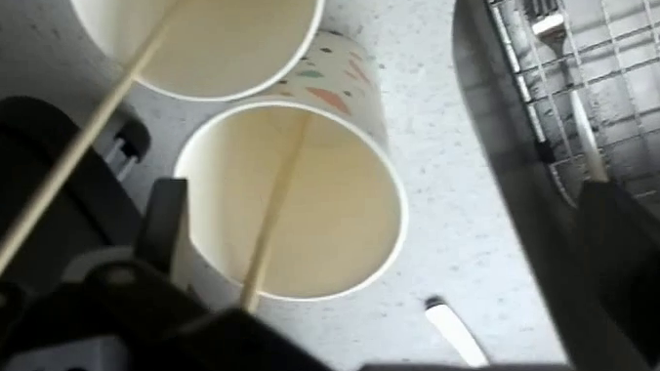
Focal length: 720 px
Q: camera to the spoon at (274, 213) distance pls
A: 0.299 m
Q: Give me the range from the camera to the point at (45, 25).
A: 0.357 m
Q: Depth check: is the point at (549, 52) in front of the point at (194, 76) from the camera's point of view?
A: No
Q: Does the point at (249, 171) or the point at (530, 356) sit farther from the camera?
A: The point at (530, 356)
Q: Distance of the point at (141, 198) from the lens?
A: 0.402 m
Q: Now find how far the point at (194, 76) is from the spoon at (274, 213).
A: 0.073 m
